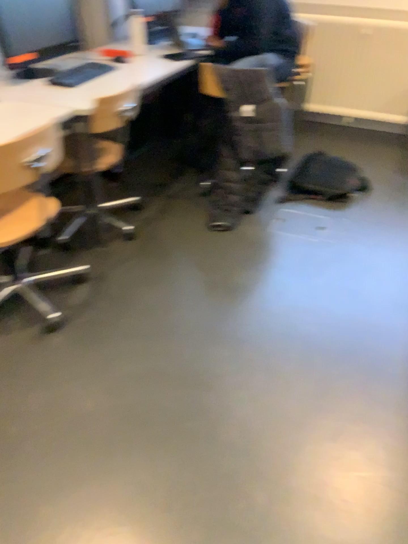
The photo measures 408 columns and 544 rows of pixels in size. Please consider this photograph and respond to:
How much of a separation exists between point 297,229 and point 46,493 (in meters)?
1.85

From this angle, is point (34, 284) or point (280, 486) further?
point (34, 284)

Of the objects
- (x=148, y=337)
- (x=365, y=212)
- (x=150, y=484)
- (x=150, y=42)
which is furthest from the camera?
(x=150, y=42)

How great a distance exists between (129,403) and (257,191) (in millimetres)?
1532

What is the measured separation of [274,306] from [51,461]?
44.0 inches

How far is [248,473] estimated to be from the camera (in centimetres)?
143

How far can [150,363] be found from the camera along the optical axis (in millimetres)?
1795

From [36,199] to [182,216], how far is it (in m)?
1.04

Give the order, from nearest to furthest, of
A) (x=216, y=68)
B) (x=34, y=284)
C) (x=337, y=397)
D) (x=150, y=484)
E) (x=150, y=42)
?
(x=150, y=484), (x=337, y=397), (x=34, y=284), (x=216, y=68), (x=150, y=42)

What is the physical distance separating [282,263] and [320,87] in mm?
2224

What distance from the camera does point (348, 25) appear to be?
360cm

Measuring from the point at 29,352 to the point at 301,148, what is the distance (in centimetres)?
275

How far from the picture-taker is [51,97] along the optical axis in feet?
7.21

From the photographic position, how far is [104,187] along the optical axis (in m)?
2.60

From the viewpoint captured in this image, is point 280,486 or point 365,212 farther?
point 365,212

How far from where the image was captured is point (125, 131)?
2.17m

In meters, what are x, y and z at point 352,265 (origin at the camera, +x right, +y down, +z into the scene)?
(0.77, 0.00, 2.34)

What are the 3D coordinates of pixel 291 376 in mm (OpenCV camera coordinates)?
(338, 423, 1749)

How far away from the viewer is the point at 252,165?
8.73 feet

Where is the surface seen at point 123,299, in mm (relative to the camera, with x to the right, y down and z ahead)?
(-370, 155, 2109)

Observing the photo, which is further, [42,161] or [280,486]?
[42,161]

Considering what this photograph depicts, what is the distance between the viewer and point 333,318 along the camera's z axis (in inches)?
79.4

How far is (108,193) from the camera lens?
2.70 meters
